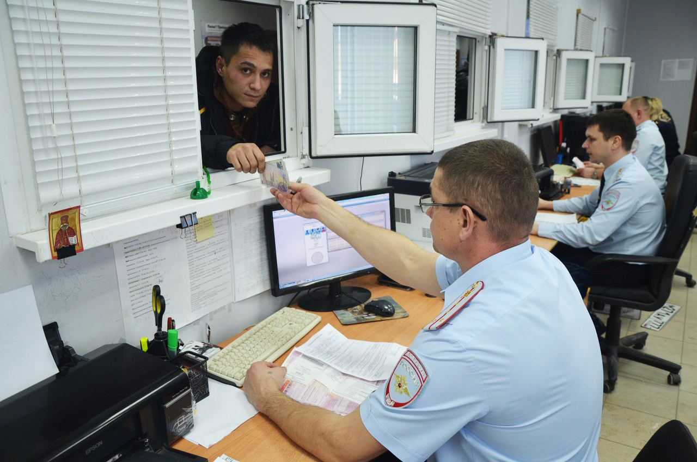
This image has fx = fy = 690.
| length estimate for the monitor stand | 0.8 ft. |
| the computer keyboard z distance from camera | 6.4 ft. |
| the monitor stand distance from viewpoint | 7.4 ft. |
